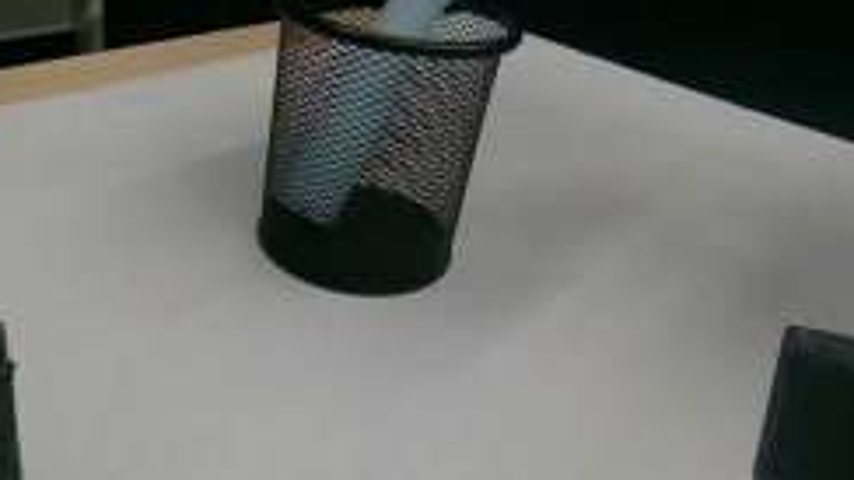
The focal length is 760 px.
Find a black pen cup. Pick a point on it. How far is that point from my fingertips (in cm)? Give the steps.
Where the fingertips would meet: pixel (383, 351), depth ≈ 11.4 cm
Black pen cup: pixel (376, 96), depth ≈ 25.1 cm
Forward = object depth - fingertip depth = 25.1 - 11.4 = 13.7 cm
Right of the fingertips ≈ 0.9 cm
Down from the fingertips ≈ -7.5 cm
Straight-line distance = √(forward² + right² + down²) = √(13.7² + 0.9² + (-7.5)²) = 15.6 cm
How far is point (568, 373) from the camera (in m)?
0.28
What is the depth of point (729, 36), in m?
0.64
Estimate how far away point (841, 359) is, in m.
0.08
